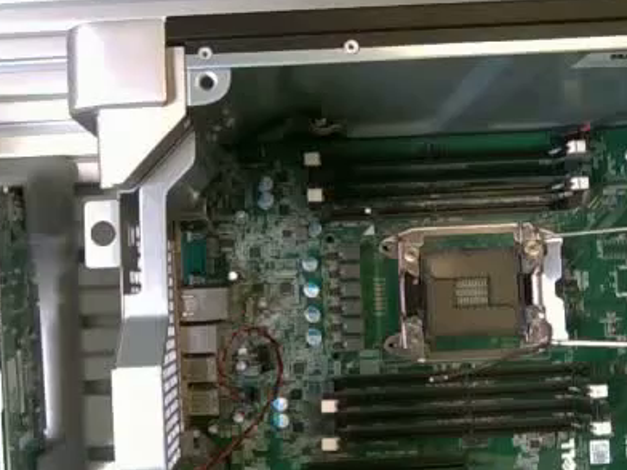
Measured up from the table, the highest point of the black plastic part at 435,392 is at 2.0 cm.
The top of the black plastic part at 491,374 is 1.8 cm above the table.
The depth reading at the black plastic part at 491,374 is 35.7 cm.
